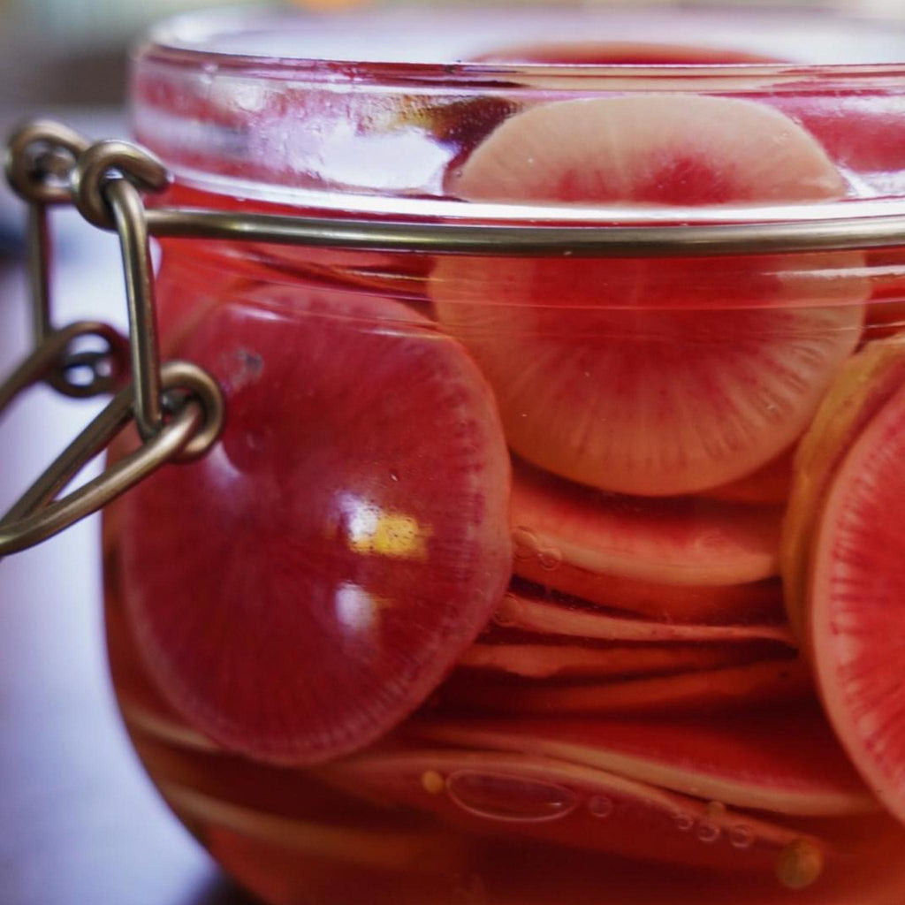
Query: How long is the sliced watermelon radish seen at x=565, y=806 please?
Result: The longest visible dimension of the sliced watermelon radish seen at x=565, y=806 is 0.049 m.
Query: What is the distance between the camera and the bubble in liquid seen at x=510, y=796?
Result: Along the camera's viewing axis, the bubble in liquid seen at x=510, y=796 is 0.207 m out.
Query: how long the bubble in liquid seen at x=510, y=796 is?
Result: The estimated length of the bubble in liquid seen at x=510, y=796 is 0.013 m.
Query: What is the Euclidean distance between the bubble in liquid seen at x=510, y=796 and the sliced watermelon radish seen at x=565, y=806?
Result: The distance from the bubble in liquid seen at x=510, y=796 to the sliced watermelon radish seen at x=565, y=806 is 0.006 m.
